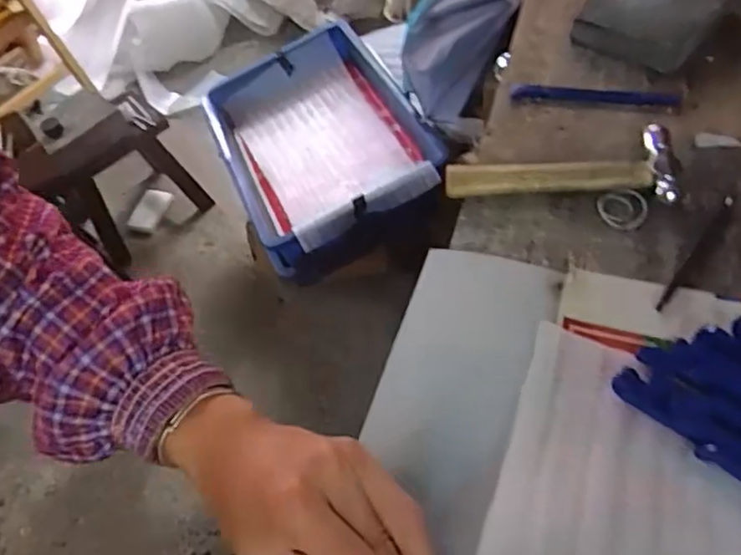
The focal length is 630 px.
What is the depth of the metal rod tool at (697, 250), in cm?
39.4
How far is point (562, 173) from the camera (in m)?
0.428
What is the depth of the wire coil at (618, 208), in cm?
42.1
